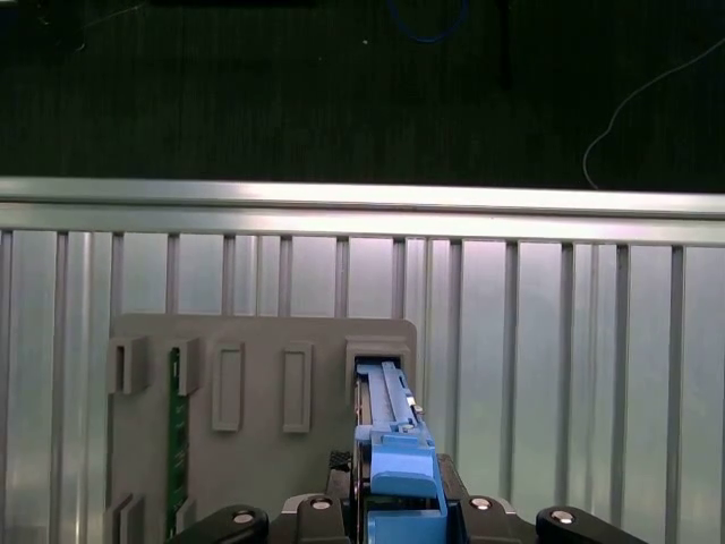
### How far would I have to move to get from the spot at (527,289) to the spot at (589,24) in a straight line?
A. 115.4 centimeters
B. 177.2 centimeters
A

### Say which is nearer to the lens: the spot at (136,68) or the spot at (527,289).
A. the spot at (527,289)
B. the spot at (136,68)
A

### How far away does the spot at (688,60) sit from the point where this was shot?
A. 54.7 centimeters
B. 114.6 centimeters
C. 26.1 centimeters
B

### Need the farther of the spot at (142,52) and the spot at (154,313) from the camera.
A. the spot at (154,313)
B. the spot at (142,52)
B

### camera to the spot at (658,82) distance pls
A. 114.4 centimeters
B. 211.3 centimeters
A

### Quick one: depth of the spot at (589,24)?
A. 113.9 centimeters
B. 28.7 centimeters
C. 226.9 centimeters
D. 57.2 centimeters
A

